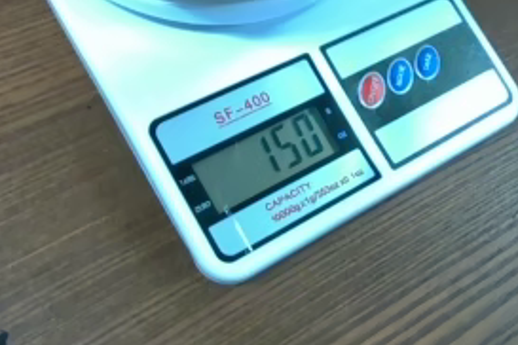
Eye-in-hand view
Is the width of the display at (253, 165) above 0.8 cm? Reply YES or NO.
YES
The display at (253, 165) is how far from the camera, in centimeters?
21.8 cm
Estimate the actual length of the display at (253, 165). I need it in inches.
2.0 in
